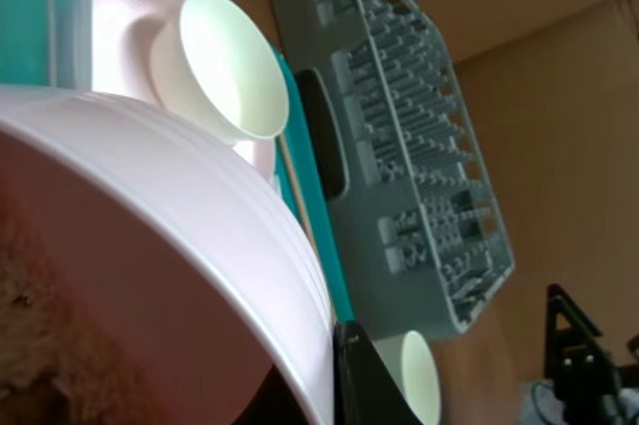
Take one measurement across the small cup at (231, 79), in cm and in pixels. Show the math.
Physical span ≈ 11.5 cm
Edges: (164, 28), (285, 121)
Span in pixels = √((285 − 164)² + (121 − 28)²) = 153 px
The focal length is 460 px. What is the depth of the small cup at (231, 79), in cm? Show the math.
Depth = focal length × physical span ÷ span in pixels = 460 × 11.5 ÷ 153 = 34.6 cm
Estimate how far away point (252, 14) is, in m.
0.505
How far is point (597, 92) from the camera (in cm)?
102.2
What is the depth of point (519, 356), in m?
1.057
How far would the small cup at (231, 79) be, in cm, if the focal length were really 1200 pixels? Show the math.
Depth = focal length × physical span ÷ span in pixels = 1200 × 11.5 ÷ 153 = 90.2 cm
